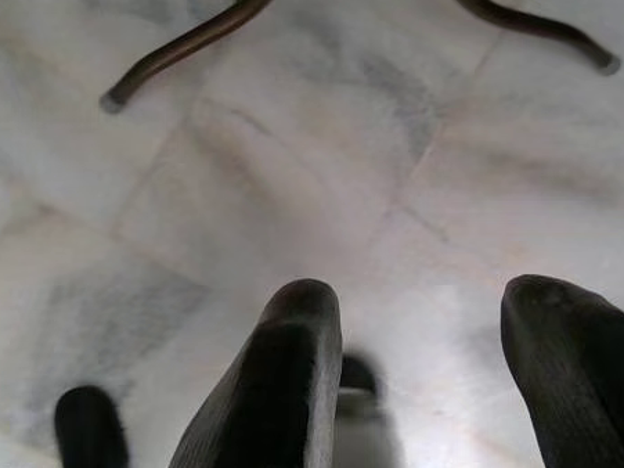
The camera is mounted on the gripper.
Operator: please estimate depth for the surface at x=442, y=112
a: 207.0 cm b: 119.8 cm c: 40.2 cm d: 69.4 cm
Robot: d
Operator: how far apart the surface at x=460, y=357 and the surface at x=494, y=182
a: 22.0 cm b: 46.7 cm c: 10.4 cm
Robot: a
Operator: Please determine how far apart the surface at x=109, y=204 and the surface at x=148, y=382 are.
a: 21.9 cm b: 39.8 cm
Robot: a
